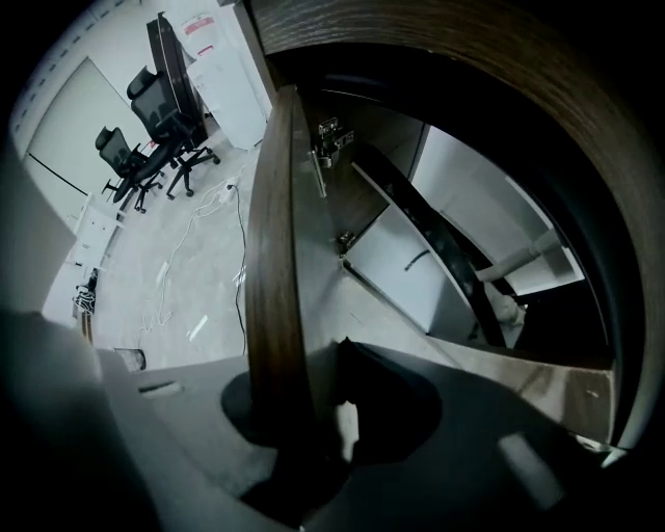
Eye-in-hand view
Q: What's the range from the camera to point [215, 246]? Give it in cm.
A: Depth: 82 cm.
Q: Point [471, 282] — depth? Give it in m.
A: It's 0.29 m away.
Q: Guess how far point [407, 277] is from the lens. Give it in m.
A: 0.51 m.
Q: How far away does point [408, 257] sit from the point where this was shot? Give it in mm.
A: Maybe 530 mm.
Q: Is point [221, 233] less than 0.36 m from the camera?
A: no
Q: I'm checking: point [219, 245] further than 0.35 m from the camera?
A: yes
